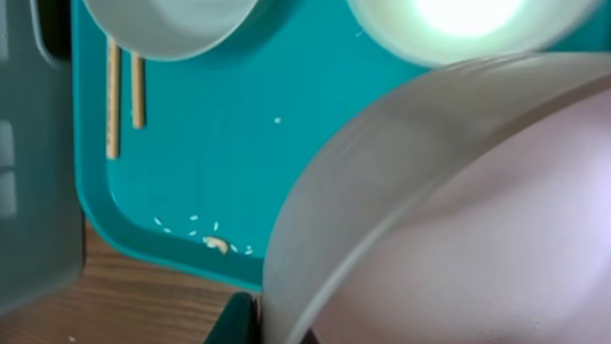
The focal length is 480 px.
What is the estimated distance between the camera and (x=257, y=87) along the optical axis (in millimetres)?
267

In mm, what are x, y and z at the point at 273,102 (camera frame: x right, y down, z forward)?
(-18, -39, 265)

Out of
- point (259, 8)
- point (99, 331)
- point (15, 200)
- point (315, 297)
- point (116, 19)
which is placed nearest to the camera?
point (315, 297)

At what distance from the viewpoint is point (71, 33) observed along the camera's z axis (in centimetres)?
29.2

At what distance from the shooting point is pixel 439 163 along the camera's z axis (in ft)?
0.22

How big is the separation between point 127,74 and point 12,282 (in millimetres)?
152

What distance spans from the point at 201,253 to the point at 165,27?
0.462 ft

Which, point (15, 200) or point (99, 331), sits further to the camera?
point (99, 331)

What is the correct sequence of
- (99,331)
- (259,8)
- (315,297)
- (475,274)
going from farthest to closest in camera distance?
(99,331), (259,8), (475,274), (315,297)

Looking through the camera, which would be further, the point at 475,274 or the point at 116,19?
the point at 116,19

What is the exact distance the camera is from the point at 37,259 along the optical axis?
1.001ft

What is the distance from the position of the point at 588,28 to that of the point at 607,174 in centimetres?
11.6

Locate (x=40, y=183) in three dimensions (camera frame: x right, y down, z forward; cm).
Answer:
(-17.2, 0.7, 29.5)

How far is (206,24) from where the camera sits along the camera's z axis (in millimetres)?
260

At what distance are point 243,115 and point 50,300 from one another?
0.24m

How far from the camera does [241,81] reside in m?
0.27

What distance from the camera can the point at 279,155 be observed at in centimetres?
27.2

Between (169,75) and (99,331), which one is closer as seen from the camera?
(169,75)

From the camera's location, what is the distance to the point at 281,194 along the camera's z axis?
0.28m

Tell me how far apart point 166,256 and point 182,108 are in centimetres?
9.6

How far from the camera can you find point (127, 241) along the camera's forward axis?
1.021 feet

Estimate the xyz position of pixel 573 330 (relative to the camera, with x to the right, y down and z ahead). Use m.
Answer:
(0.073, 0.043, 0.140)

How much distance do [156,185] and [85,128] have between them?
60 millimetres
